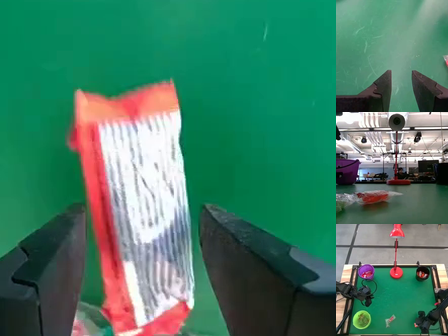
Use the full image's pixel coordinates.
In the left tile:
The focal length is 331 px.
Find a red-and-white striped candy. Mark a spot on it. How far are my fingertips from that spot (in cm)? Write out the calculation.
Where the fingertips would meet: pixel (151, 223), depth ~ 10.9 cm
Red-and-white striped candy: pixel (137, 224), depth ~ 10.5 cm
Ahead = object depth - fingertip depth = 10.5 - 10.9 = -0.4 cm
Right of the fingertips ~ -0.5 cm
Down from the fingertips ~ 0.0 cm
Straight-line distance = sqrt(ahead**2 + right**2 + down**2) = sqrt((-0.4)**2 + (-0.5)**2 + 0.0**2) = 0.6 cm
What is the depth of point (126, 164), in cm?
10.5
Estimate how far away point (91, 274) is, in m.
0.13
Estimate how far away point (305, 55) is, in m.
0.10
